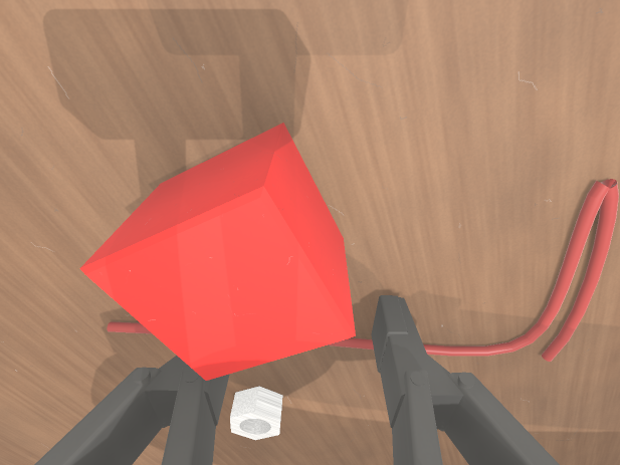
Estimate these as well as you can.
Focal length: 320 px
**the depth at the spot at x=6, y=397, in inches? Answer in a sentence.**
I'd estimate 7.1in.

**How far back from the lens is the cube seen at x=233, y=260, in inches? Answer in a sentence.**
It's 2.6in away.

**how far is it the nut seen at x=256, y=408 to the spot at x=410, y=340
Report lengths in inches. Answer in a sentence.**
The distance is about 3.7in.

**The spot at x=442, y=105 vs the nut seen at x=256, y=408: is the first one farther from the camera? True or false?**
false

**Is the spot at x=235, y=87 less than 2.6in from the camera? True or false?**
false

